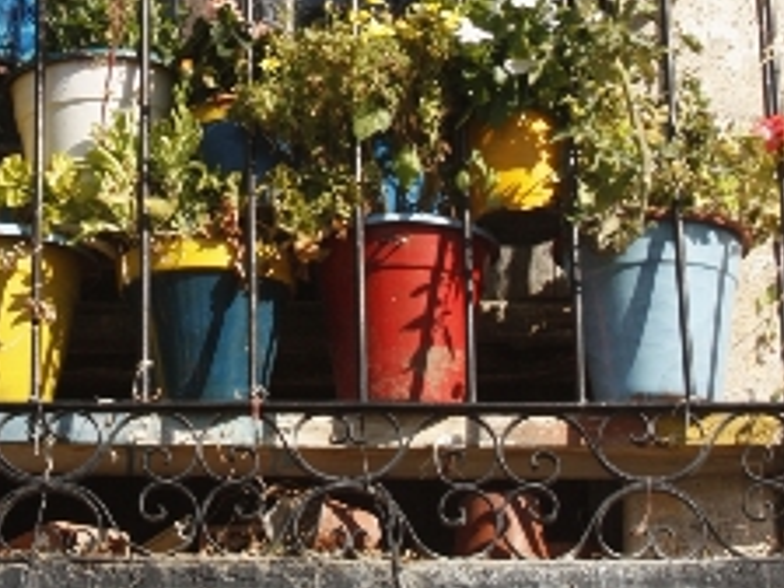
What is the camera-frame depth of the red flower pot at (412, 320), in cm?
541.4
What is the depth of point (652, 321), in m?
5.38
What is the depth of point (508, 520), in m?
5.36
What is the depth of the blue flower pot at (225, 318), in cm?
544.9
